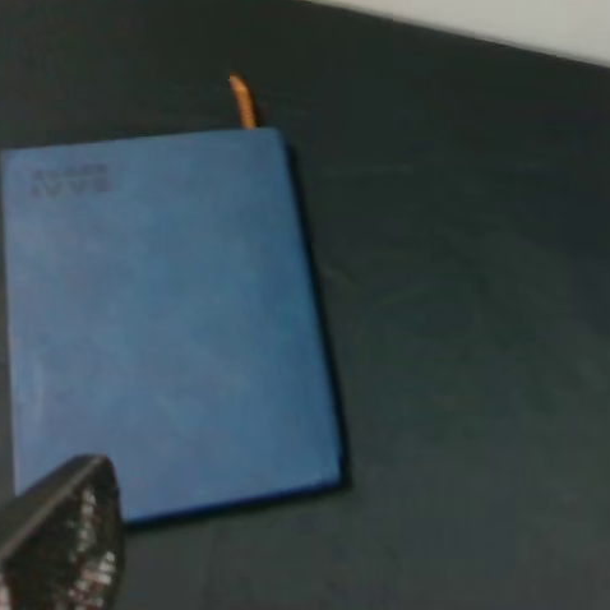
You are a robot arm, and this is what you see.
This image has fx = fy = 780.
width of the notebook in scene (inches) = 6.3
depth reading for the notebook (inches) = 16.4
